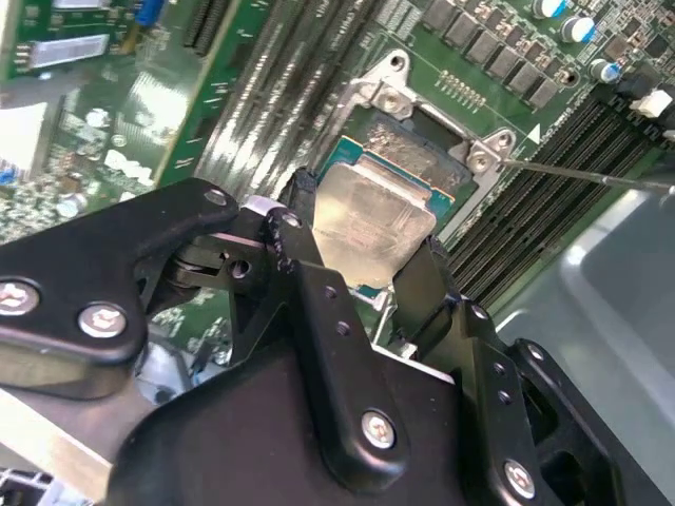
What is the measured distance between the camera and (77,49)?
0.119 metres

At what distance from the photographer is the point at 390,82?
162 millimetres

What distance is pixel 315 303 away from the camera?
80mm

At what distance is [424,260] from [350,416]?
0.296ft

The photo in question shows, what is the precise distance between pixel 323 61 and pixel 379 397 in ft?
0.438

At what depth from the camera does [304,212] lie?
126 millimetres

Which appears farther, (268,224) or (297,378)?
(268,224)

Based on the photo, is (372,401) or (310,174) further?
(310,174)

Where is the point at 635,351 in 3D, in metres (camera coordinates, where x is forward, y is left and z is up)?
(0.153, -0.111, -0.037)

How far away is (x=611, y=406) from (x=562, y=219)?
8.2 cm

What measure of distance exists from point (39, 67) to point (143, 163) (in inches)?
2.97

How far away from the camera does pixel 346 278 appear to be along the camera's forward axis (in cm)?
15.7

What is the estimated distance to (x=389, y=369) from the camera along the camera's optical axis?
0.084 metres

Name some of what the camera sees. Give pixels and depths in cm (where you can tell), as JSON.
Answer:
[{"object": "cpu", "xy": [369, 211], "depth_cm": 14.1}, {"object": "thin metal rod", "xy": [580, 175]}]

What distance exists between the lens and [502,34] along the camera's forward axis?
153mm

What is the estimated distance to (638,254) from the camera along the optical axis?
17.3 centimetres

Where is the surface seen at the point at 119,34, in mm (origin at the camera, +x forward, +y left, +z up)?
(138, 72, 72)

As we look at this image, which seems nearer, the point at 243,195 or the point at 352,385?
the point at 352,385
